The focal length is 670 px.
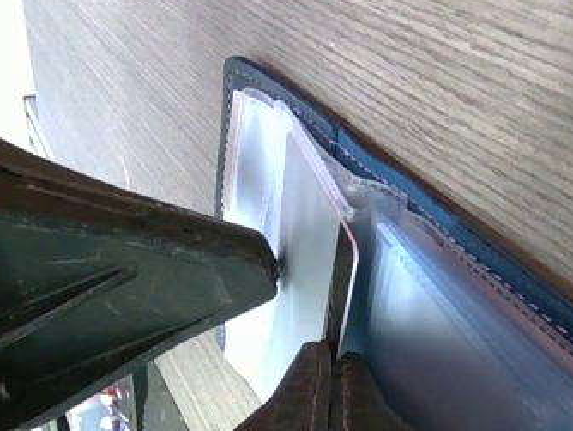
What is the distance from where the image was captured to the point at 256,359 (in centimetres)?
20.8

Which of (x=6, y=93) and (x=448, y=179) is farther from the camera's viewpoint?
(x=6, y=93)

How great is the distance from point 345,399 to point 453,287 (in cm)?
2.6

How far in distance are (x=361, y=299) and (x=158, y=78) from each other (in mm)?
170

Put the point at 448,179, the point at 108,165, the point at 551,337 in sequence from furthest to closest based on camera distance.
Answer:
1. the point at 108,165
2. the point at 448,179
3. the point at 551,337

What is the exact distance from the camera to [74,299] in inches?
6.32

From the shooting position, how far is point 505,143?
107mm

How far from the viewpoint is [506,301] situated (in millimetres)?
107

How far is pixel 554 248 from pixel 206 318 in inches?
3.82

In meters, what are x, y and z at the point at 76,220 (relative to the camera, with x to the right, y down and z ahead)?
(-0.046, 0.001, 0.152)

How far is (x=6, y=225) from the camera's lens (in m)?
0.151

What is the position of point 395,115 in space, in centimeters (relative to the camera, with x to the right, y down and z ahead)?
(2.2, -2.0, 13.4)

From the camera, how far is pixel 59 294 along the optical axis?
0.162 m

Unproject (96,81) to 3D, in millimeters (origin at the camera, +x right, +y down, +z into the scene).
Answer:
(-103, -72, 385)

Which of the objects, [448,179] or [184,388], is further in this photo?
[184,388]

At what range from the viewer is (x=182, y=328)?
0.565ft

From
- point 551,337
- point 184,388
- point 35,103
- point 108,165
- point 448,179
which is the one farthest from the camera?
point 35,103

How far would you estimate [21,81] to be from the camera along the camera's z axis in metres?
0.701

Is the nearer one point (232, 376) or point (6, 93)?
point (232, 376)

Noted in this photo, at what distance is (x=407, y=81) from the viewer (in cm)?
12.9

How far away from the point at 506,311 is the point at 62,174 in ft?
0.364

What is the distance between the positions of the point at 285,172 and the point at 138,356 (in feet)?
0.194

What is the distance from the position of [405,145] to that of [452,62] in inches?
0.83
